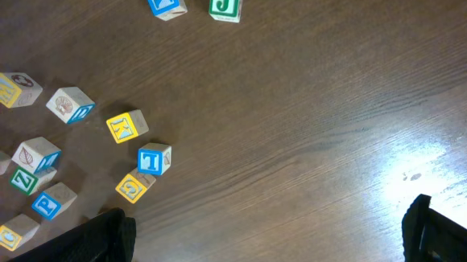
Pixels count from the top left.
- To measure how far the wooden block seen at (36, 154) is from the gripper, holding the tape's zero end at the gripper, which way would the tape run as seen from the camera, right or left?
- Left
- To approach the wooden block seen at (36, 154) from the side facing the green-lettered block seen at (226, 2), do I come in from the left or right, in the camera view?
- Right
